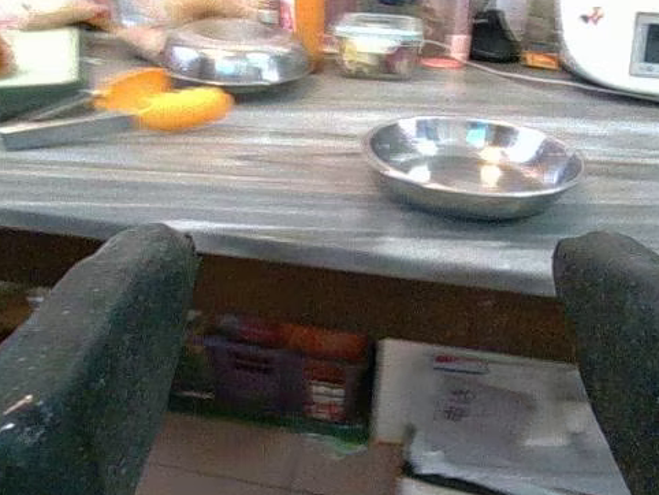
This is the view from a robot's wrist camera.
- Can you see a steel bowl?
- yes
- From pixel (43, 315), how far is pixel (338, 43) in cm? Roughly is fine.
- 66 centimetres
